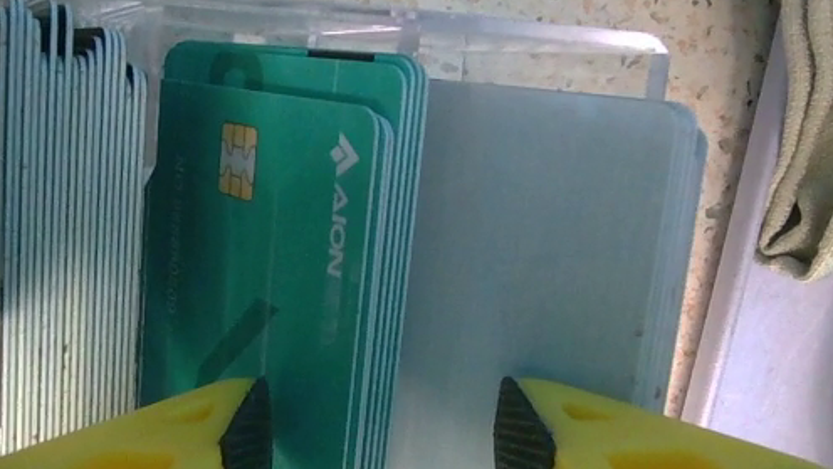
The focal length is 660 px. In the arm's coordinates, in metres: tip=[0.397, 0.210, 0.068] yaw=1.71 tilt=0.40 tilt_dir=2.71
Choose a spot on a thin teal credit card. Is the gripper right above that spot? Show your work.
Thin teal credit card: at (266, 180)
Where the gripper would land: (385, 410)
Gap right in the image ≈ -0.016 m
Gap up in the image ≈ 0.032 m
Image right, in the arm's axes = (cos(yaw), sin(yaw)) = (cos(1.71), sin(1.71)) = (-0.139, 0.990)
Image up, in the arm's axes = (-sin(yaw), cos(yaw)) = (-0.990, -0.139)
Move = gap right * image right + gap up * image up = -0.016 * (-0.139, 0.990) + 0.032 * (-0.990, -0.139) = (-0.029, -0.020) m
Goal = tip + move = (0.397, 0.210) + (-0.029, -0.020) = (0.368, 0.190) m
Distance to move = sqrt((-0.029)^2 + (-0.020)^2) = 0.035 m
Lined up (within 0.02 m)? 0.035 >= 0.02, so no
